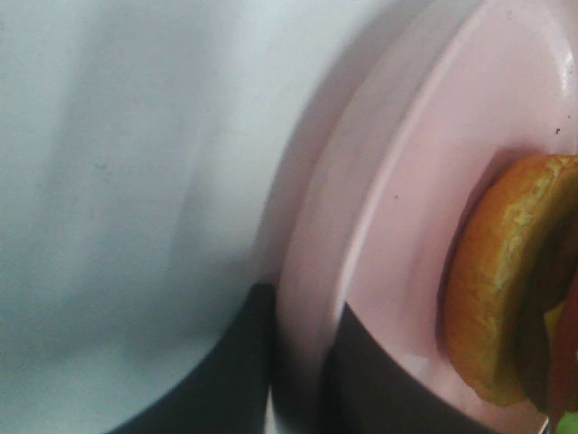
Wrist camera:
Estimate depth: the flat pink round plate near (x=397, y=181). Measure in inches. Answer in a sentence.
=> The depth of the flat pink round plate near (x=397, y=181) is 5.1 in.
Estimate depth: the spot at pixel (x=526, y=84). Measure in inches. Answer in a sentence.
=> The depth of the spot at pixel (x=526, y=84) is 6.0 in.
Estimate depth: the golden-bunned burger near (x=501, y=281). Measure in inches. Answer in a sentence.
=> The depth of the golden-bunned burger near (x=501, y=281) is 5.6 in.
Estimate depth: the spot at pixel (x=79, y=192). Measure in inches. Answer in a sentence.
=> The depth of the spot at pixel (x=79, y=192) is 3.5 in.
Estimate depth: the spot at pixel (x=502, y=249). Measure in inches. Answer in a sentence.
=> The depth of the spot at pixel (x=502, y=249) is 5.7 in.
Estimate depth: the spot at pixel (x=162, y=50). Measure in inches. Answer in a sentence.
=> The depth of the spot at pixel (x=162, y=50) is 3.7 in.
